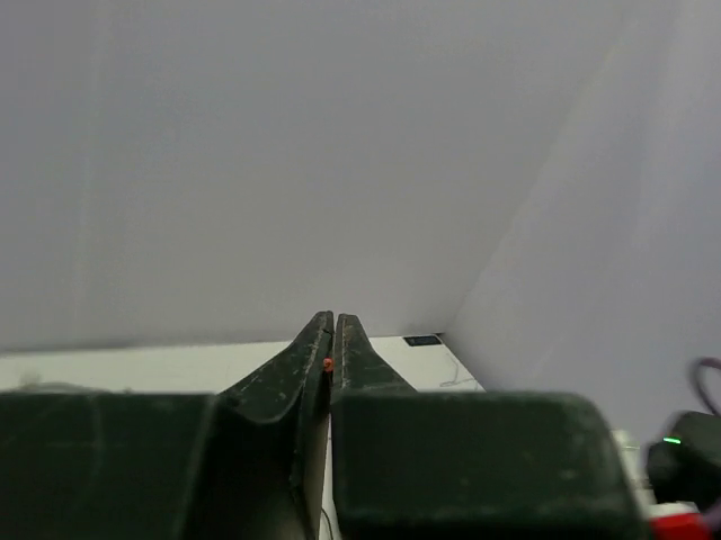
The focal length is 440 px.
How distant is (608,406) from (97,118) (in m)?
0.93

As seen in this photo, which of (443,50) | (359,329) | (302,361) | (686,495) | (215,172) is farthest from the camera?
(443,50)

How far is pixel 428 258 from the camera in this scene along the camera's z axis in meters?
0.94

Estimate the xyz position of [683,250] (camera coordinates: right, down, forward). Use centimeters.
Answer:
(54.8, -4.0, 72.3)

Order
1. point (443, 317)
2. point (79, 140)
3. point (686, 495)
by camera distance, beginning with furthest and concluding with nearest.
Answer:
1. point (443, 317)
2. point (79, 140)
3. point (686, 495)

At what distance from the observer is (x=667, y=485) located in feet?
0.94

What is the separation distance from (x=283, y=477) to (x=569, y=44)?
93.5cm

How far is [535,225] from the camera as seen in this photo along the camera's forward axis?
0.95m

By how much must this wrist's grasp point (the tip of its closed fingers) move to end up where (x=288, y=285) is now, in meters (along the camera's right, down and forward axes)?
(-0.110, 0.003, 0.659)

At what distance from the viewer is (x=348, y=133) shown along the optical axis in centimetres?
68.3

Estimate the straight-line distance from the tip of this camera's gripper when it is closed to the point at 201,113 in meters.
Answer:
0.51

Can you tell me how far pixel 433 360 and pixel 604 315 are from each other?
366 millimetres

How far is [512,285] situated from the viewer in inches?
39.03

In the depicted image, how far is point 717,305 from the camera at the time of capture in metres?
0.68

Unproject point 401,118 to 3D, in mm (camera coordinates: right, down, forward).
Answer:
(80, -251, 711)

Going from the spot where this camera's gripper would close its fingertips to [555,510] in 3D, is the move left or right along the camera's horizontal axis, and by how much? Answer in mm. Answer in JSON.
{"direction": "right", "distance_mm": 19}

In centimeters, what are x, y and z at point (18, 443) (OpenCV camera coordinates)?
(-2.5, 1.2, 3.2)

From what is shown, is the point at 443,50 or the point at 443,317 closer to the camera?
the point at 443,50

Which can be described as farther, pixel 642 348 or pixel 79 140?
pixel 642 348

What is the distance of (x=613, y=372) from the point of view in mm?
804

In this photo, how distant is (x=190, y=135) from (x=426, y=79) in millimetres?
367

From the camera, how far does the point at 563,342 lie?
88.7cm

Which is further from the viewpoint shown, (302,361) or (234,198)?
(234,198)

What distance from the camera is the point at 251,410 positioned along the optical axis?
0.07 metres

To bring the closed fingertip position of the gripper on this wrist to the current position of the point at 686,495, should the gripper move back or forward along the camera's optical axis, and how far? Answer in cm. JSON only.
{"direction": "forward", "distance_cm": 12.7}

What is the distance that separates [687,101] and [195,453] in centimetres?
94.6

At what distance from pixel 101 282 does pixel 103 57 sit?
0.31 meters
